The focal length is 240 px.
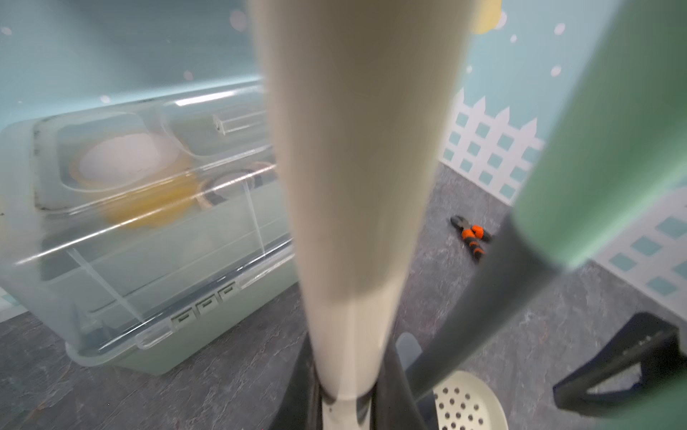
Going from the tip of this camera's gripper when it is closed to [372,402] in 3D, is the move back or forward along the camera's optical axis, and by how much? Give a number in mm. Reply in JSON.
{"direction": "back", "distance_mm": 25}

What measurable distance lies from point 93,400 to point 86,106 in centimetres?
30.1

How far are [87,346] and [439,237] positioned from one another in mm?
475

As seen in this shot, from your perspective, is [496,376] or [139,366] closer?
[139,366]

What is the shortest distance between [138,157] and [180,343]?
6.92 inches

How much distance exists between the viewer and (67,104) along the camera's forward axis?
0.26m

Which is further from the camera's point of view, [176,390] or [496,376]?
[496,376]

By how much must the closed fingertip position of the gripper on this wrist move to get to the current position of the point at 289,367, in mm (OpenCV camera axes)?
(-70, 131, 197)

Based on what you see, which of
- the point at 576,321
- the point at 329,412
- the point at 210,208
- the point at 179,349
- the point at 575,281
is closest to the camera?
the point at 329,412

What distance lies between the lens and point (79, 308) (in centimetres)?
17.0

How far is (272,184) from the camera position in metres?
0.23

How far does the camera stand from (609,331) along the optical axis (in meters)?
0.36

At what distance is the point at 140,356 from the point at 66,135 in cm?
19.2

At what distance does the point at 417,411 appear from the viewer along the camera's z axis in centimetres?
6.0

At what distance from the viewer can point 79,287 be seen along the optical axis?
0.16 m

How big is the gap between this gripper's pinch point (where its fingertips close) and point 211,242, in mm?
171

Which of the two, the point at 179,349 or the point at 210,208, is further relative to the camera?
the point at 179,349

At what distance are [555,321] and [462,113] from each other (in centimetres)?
47.8

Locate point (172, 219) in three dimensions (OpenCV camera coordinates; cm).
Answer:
(-13.3, 0.8, 18.2)

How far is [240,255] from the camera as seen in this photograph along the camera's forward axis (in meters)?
0.24

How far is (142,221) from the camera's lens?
6.66 inches

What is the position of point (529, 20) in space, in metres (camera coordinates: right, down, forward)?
(0.357, -0.344, 0.468)

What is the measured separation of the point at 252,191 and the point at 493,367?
36.2 centimetres

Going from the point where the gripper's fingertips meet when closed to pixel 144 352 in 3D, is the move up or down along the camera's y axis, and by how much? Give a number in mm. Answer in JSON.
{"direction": "down", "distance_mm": 71}

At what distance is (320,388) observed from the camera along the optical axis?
6.9 centimetres

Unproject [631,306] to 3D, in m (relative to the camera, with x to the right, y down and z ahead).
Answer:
(0.477, 0.153, 0.401)

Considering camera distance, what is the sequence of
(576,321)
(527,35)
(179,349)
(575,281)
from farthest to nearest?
(527,35), (575,281), (576,321), (179,349)
